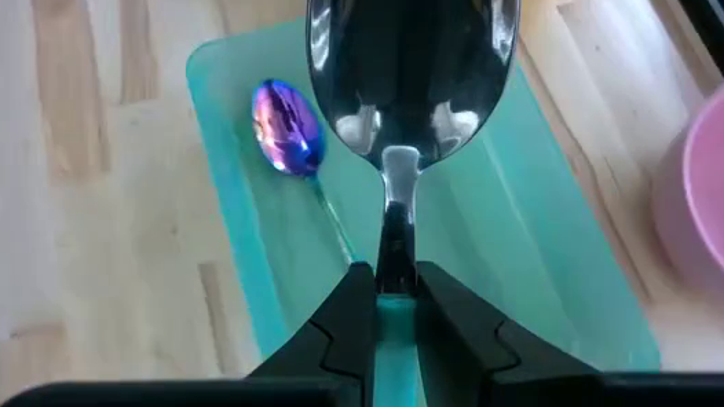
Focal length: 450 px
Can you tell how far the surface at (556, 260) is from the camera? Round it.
Depth: 12 in.
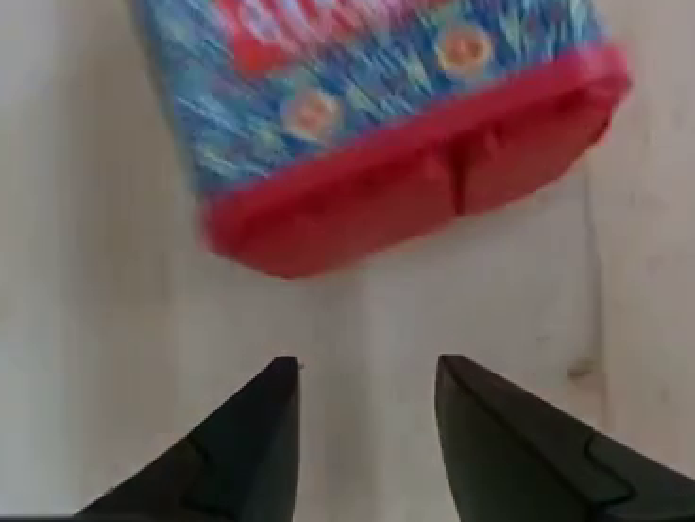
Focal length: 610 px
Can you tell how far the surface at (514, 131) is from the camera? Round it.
Depth: 4 in.
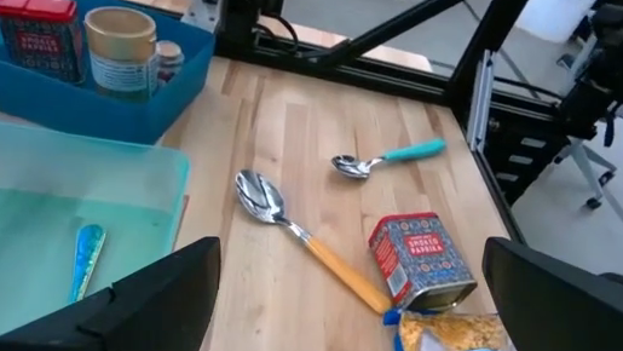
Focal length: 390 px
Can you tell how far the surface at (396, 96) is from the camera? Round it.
Depth: 25 in.
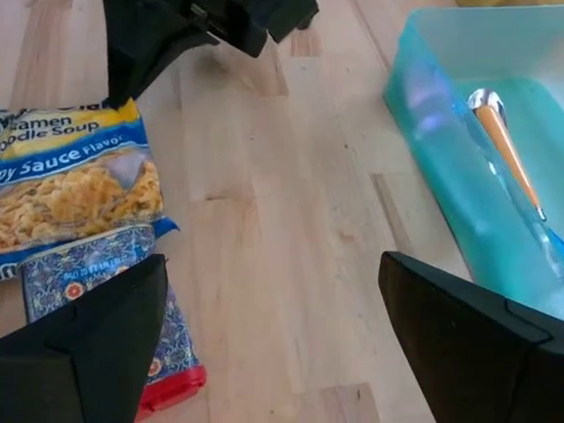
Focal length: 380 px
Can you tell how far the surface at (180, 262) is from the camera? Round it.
Depth: 9 in.
